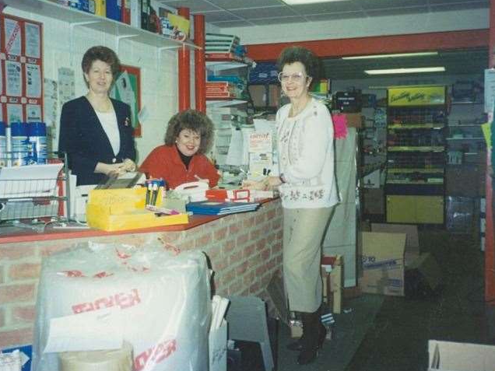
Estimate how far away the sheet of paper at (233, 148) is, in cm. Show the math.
Opposite edges: (236, 129), (233, 165)
Actual size ~ 32.9 cm
Size in the image = sqrt((236 - 233)**2 + (165 - 129)**2) = 36 px
Focal length ~ 520 px
Distance = focal length * actual size / size in the image = 520 * 32.9 / 36 = 475.2 cm
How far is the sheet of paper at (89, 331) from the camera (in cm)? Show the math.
Opposite edges: (47, 337), (123, 331)
Actual size ~ 23.9 cm
Size in the image = sqrt((123 - 47)**2 + (337 - 331)**2) = 76 px
Distance = focal length * actual size / size in the image = 520 * 23.9 / 76 = 163.5 cm
